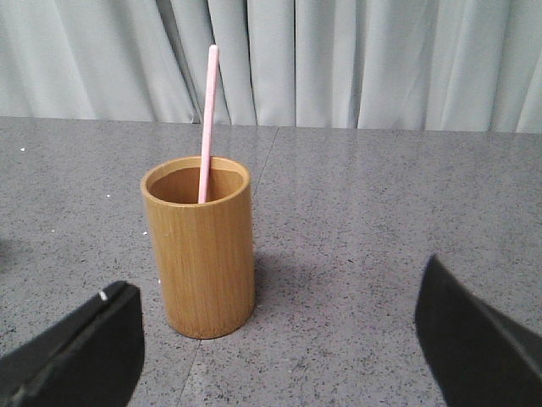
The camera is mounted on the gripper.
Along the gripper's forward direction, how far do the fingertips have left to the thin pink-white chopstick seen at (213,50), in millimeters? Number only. 257
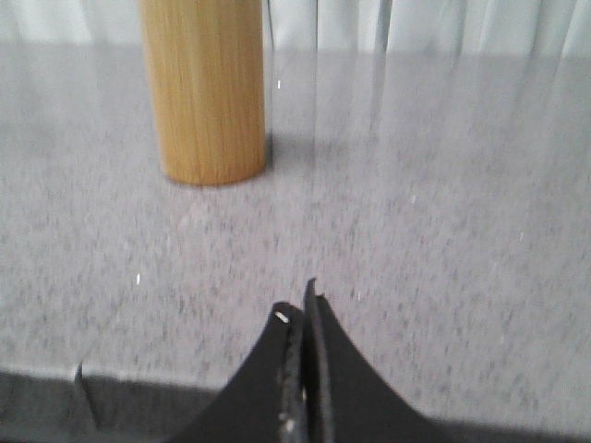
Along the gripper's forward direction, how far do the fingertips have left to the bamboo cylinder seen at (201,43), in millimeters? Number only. 195
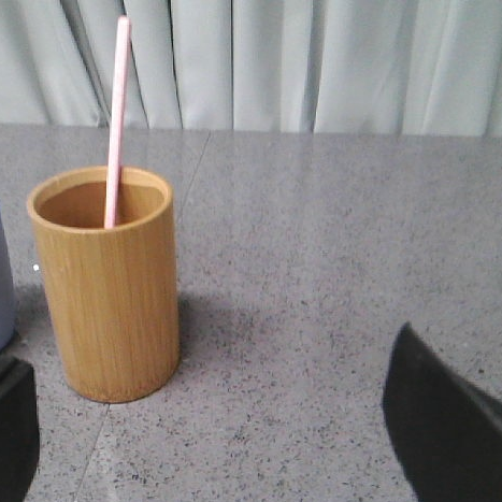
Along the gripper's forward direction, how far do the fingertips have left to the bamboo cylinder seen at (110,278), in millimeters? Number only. 159
